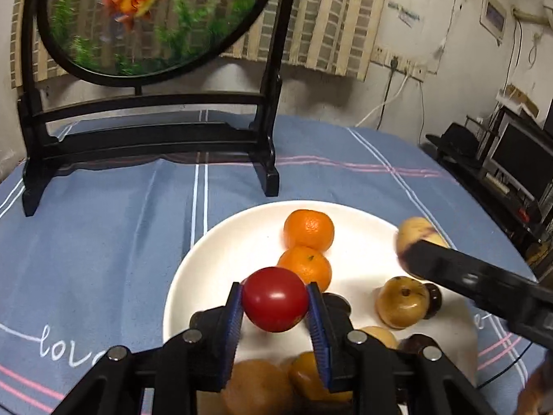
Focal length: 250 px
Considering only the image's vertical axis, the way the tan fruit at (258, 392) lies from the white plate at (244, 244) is down.
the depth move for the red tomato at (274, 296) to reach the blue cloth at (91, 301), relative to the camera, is farther
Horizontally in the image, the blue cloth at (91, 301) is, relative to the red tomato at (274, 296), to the left.
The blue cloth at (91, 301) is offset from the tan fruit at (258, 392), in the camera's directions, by 142mm left, 28mm up and 46mm forward.
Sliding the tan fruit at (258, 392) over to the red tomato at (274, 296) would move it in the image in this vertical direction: up.
